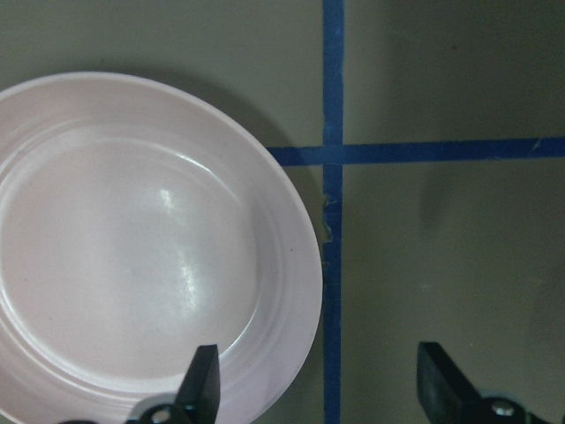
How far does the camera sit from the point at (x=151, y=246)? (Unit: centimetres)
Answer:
21.7 centimetres
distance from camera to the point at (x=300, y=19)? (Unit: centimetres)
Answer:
19.0 centimetres
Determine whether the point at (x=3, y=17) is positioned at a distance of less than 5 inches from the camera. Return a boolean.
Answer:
False
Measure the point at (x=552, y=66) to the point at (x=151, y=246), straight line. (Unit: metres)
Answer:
0.217 metres
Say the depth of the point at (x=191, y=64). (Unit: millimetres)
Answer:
195 millimetres
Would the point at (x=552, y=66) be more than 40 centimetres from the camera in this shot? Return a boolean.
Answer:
False
